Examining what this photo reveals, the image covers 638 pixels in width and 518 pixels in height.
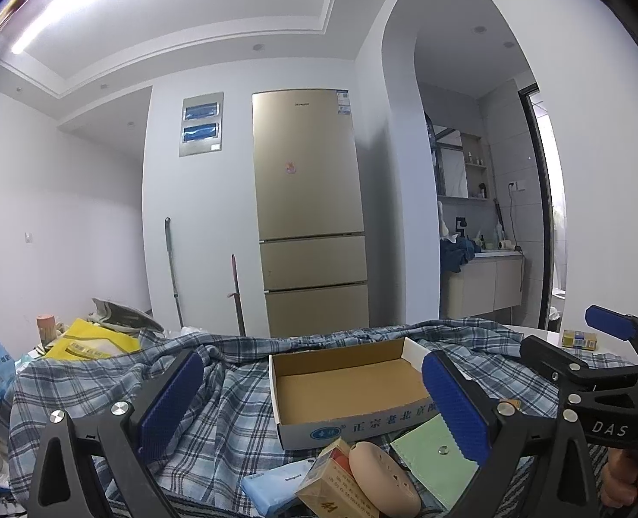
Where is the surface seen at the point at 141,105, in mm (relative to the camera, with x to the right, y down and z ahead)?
(-1664, -1500, 1783)

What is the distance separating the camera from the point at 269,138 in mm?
1225

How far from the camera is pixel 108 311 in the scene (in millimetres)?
509

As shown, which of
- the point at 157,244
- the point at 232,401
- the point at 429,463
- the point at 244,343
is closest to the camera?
the point at 429,463

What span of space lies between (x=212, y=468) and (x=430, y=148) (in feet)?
5.57

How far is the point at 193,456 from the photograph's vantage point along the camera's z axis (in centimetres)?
20.3

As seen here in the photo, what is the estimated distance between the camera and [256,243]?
1737mm

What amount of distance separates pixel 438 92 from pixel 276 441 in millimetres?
2574

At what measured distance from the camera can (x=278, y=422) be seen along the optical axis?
0.22 metres

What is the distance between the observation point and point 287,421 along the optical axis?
0.904 ft

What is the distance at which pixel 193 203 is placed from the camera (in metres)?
1.66

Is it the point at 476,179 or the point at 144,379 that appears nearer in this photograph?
the point at 144,379

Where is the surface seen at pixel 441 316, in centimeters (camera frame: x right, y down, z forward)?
(81.9, 37.3, 159.9)

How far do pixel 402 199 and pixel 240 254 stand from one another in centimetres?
108.3

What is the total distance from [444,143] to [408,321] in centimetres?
144.8

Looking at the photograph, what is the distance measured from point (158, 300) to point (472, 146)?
2822mm

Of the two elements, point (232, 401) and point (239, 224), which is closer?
point (232, 401)

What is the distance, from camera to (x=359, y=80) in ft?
5.70

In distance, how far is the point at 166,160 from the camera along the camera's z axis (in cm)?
161.0

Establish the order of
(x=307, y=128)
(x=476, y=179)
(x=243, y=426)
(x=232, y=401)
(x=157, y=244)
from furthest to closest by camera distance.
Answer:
(x=476, y=179), (x=157, y=244), (x=307, y=128), (x=232, y=401), (x=243, y=426)

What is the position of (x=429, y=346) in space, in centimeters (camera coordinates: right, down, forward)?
(21.4, 16.5, 46.1)

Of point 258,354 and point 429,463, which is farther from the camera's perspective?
point 258,354

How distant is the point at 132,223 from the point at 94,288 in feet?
3.50
